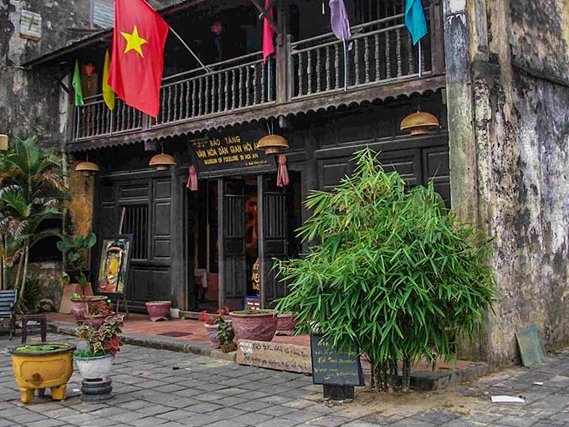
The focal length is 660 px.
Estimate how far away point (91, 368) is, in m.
6.551
